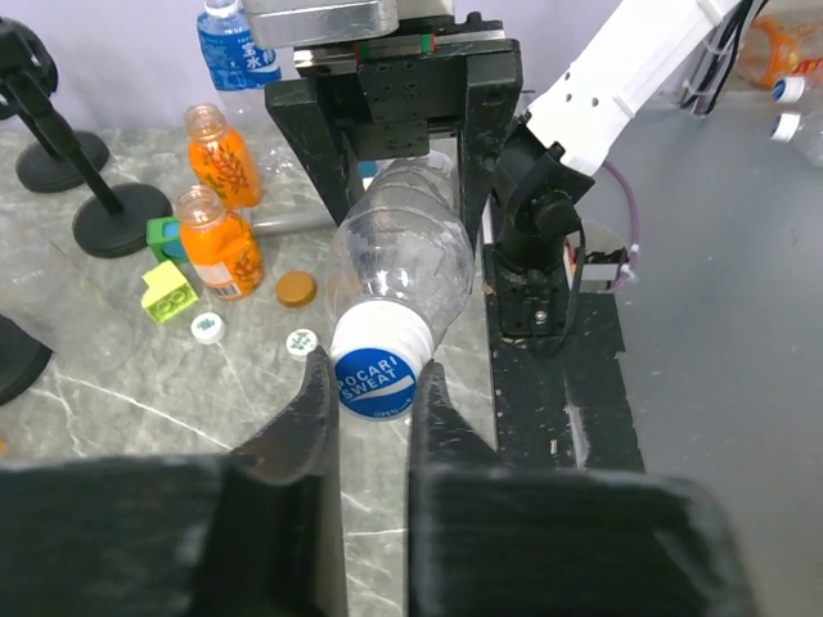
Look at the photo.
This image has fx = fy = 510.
Wiping the photo from its left edge toward its right edge, which gets reached sooner, the cap at 207,327 or the bottle at 401,264?
[A] the bottle
[B] the cap

[B] the cap

Tap the bottle at 401,264 on its side nearest the yellow-green block at 170,295. Does it scoot right or left as the camera sees it?
[A] left
[B] right

[B] right

First claim: the cap at 207,327 is not nearer the camera than the bottle at 401,264. Second claim: the bottle at 401,264 is not nearer the camera than the cap at 207,327. Which is accurate, the second claim or the first claim?
[A] the second claim
[B] the first claim

[B] the first claim

Compared with the cap at 207,327, does the bottle at 401,264 need the focus ring turned more toward infinity?
[A] yes
[B] no

[B] no

